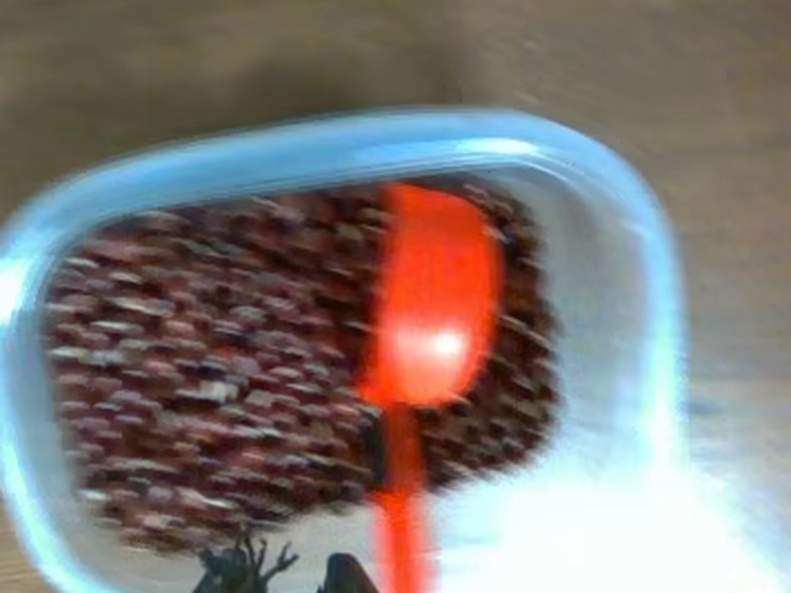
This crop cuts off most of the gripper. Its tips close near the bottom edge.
1. Estimate the straight-line distance from the gripper tips to the scoop. Answer in a sentence.
From the end effector fingertips to the scoop it is 9.9 cm.
